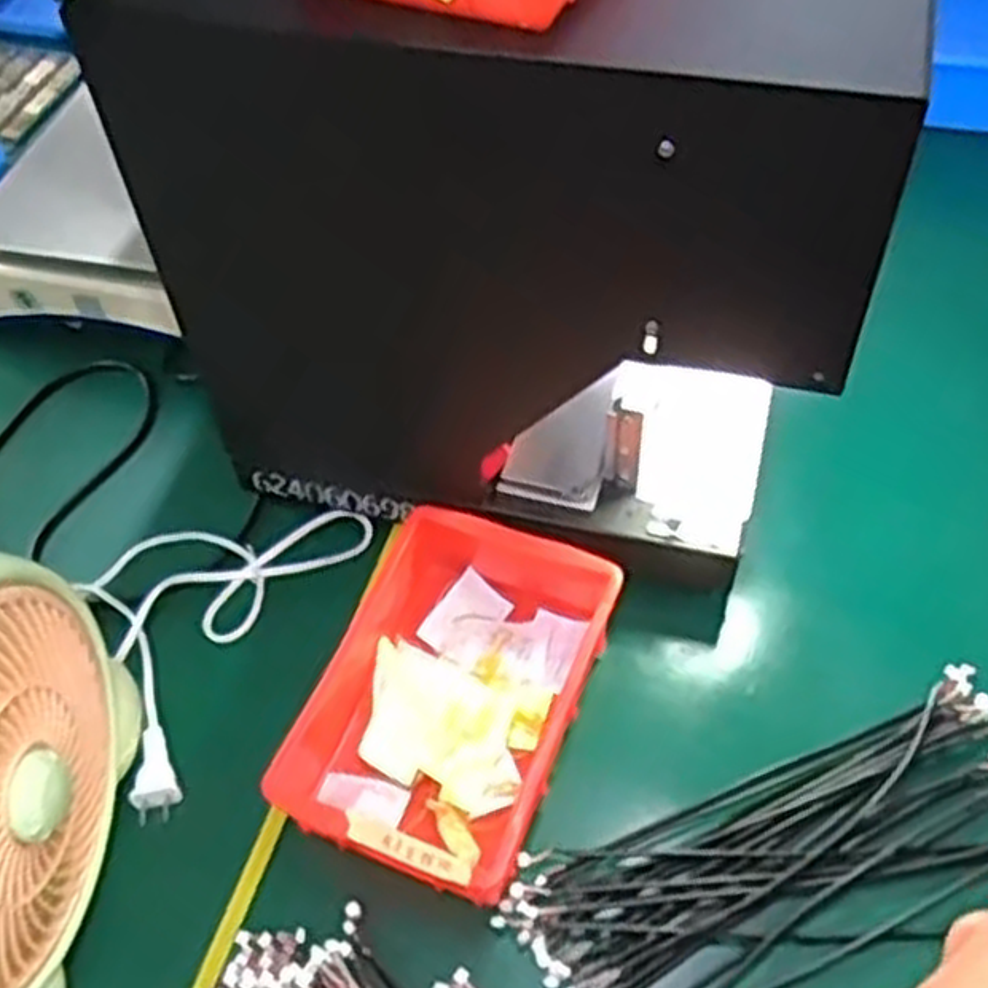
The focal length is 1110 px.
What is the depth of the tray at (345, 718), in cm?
62.0
